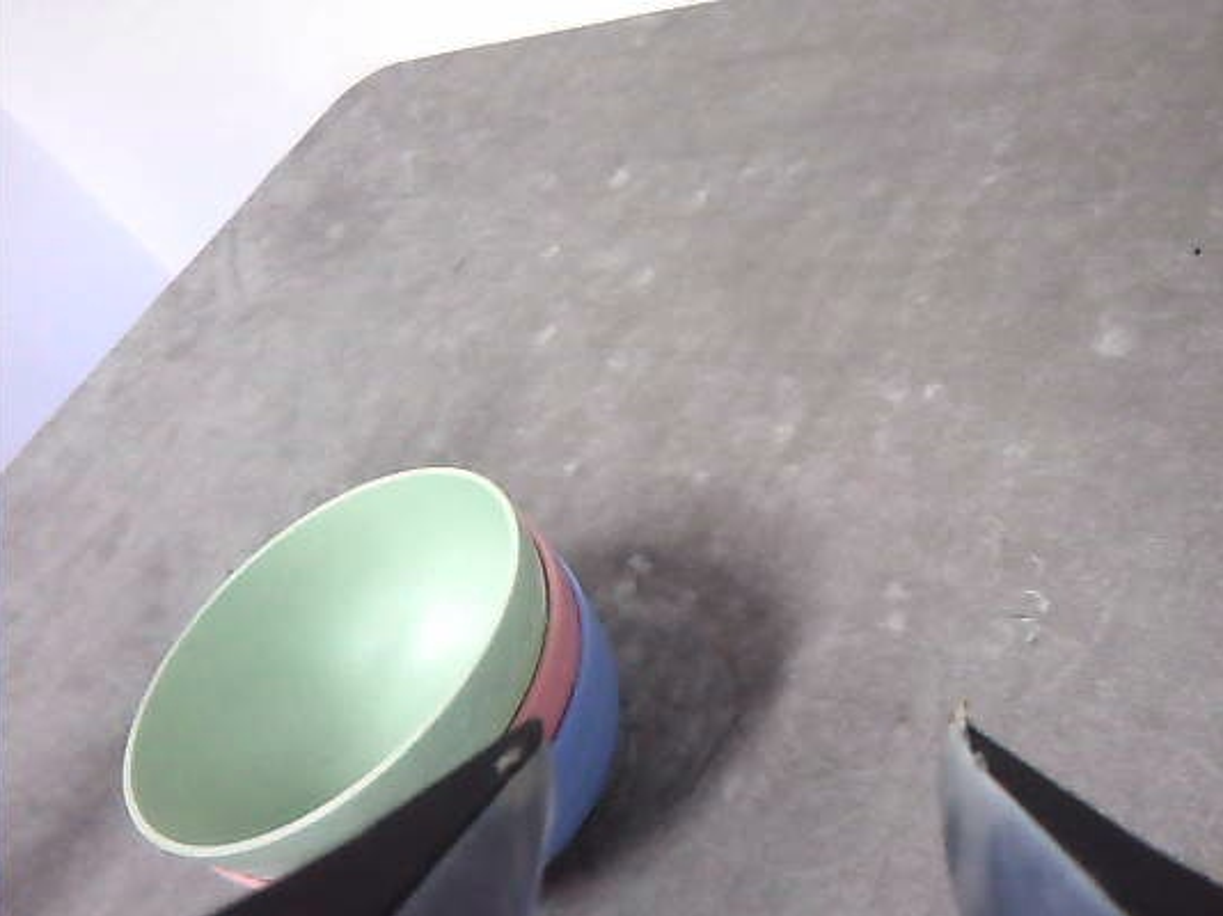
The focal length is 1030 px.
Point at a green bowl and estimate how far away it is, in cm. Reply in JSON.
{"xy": [365, 653], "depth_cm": 41.7}
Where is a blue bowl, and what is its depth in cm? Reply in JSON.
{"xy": [582, 745], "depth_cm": 35.4}
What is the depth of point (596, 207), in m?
0.67
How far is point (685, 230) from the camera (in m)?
0.61
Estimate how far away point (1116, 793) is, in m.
0.33
